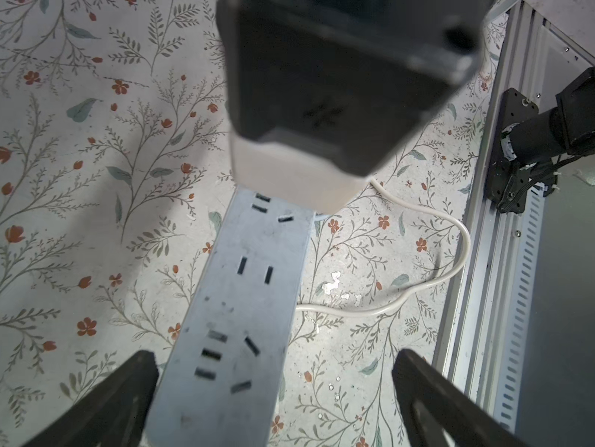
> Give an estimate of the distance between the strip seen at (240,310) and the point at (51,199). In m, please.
~0.256 m
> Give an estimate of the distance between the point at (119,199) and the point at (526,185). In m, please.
~0.527 m
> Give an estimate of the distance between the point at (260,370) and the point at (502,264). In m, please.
~0.426 m
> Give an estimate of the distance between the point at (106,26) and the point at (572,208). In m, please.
~0.712 m
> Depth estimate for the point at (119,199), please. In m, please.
~0.240 m
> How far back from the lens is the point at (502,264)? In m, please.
~0.381 m
